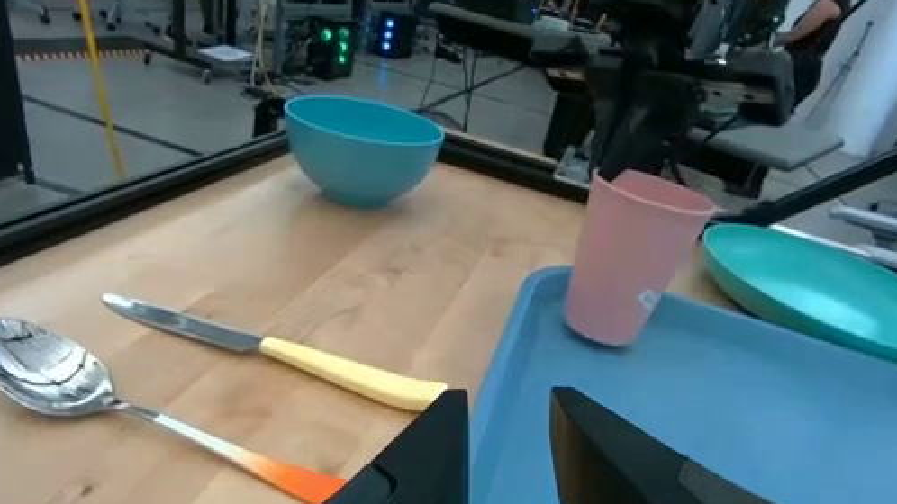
Input: Which direction, left or right, do you sweep the cup to get it farther from the gripper, as the camera sees it?
Output: right
Input: What sign is the cup's horizontal offset from centre if leftward counts as positive, negative or positive?
Output: negative
Input: Pulling the tray @ (770, 445) toward the side edge of the photo it's farthest from: left or right?
Output: left
Input: Which side of the tray @ (770, 445) do I nudge, right or left, so it ends up closer to the middle of the image?
Output: right
